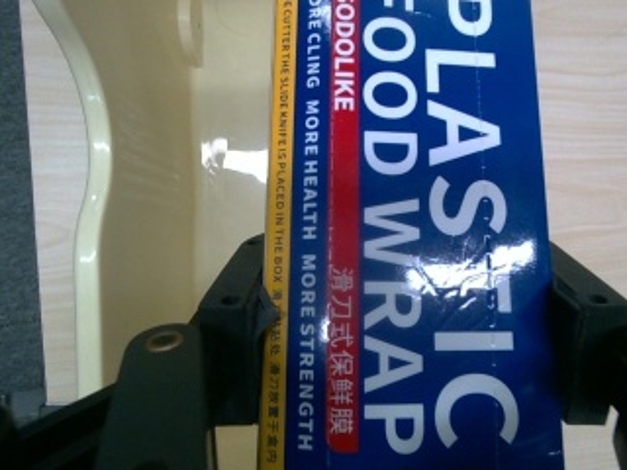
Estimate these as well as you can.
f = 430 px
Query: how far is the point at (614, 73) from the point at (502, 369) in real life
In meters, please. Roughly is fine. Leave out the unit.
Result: 0.41
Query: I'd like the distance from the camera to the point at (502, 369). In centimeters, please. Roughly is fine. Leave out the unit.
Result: 8
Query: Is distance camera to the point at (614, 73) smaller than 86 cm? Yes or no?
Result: yes
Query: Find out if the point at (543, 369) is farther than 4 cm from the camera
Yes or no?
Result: yes
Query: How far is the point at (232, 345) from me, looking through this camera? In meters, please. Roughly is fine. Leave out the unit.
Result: 0.07
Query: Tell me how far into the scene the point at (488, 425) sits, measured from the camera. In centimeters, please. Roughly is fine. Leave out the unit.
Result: 7
